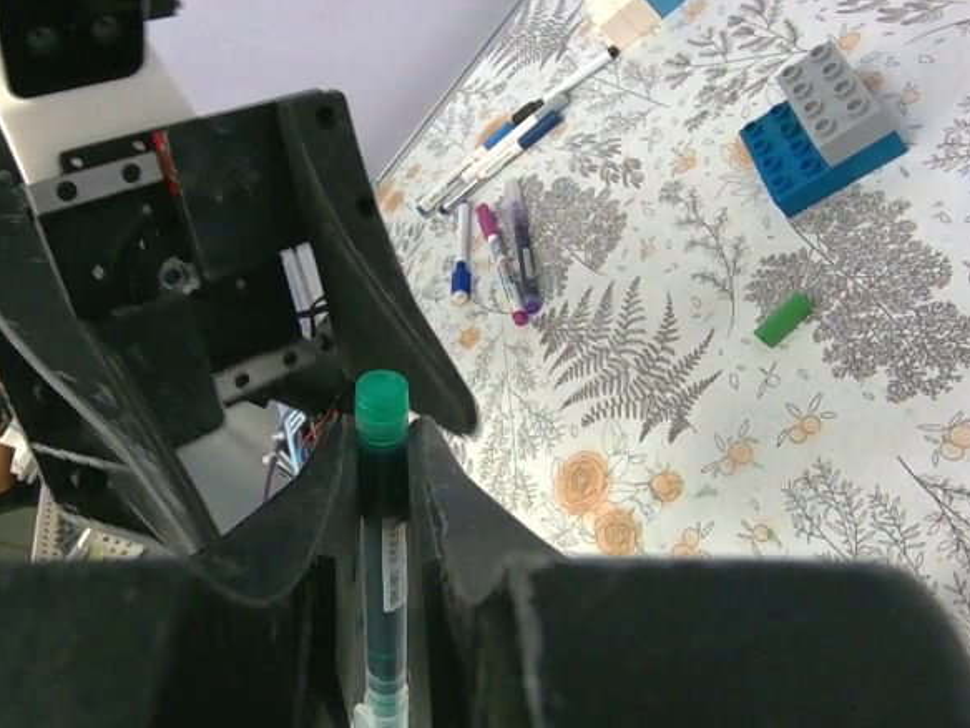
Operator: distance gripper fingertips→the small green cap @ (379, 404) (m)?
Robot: Distance is 0.022 metres.
